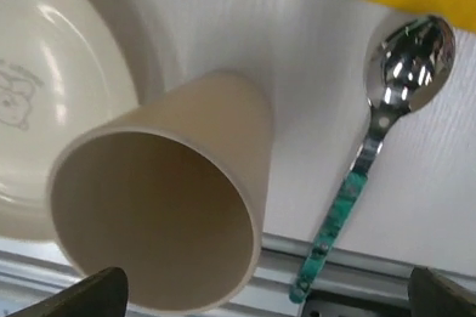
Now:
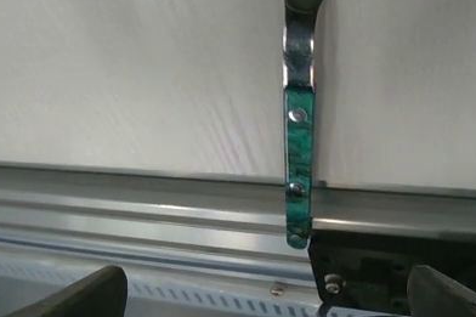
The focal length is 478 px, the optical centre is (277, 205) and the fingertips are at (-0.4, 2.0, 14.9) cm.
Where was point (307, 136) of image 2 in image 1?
[350, 207]
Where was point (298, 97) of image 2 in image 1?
[358, 178]
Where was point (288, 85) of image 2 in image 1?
[353, 170]
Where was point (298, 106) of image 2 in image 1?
[355, 184]
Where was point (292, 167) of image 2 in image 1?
[327, 229]
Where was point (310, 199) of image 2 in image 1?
[325, 259]
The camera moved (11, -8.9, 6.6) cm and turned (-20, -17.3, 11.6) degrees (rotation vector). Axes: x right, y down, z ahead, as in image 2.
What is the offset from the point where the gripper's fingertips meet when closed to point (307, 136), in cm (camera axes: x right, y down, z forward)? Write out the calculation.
Match in image 1: (350, 207)
Lens distortion: small
Corrected for the turn = (350, 207) rotated by (20, 17.3, -11.6) degrees = (502, -11)
Disparity in x = 502 - 307 = 195 px
Pixels from centre = 502 - 277 = 225 px
Depth = (focal length × move right - pixels from centre × move ahead) / disparity = (478 × 11 - 225 × 6.6) / 195 = (5258 - 1485) / 195 = 3773 / 195 = 19.3 cm
Right of the camera = (x - centre x) × depth / focal length = (307 - 277) × 19.3 / 478 = 1.2 cm
Down from the camera = (y - centre y) × depth / focal length = (136 - 205) × 19.3 / 478 = -2.8 cm
From the fingertips = (right, down, depth) - fingertips = (1.2, -2.8, 19.3) - (-0.4, 2.0, 14.9) = (1.6, -4.8, 4.4) cm
If I closed now, would that point be between the fingertips? no
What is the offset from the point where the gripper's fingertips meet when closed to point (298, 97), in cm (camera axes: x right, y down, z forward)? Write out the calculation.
Match in image 1: (358, 178)
Lens distortion: small
Corrected for the turn = (358, 178) rotated by (20, 17.3, -11.6) degrees = (509, -51)
Disparity in x = 509 - 298 = 211 px
Pixels from centre = 509 - 277 = 232 px
Depth = (focal length × move right - pixels from centre × move ahead) / disparity = (478 × 11 - 232 × 6.6) / 211 = (5258 - 1531.2) / 211 = 3726.8 / 211 = 17.7 cm
Right of the camera = (x - centre x) × depth / focal length = (298 - 277) × 17.7 / 478 = 0.8 cm
Down from the camera = (y - centre y) × depth / focal length = (97 - 205) × 17.7 / 478 = -4.0 cm
From the fingertips = (right, down, depth) - fingertips = (0.8, -4.0, 17.7) - (-0.4, 2.0, 14.9) = (1.2, -6.0, 2.8) cm
If I closed now, would that point be between the fingertips? no
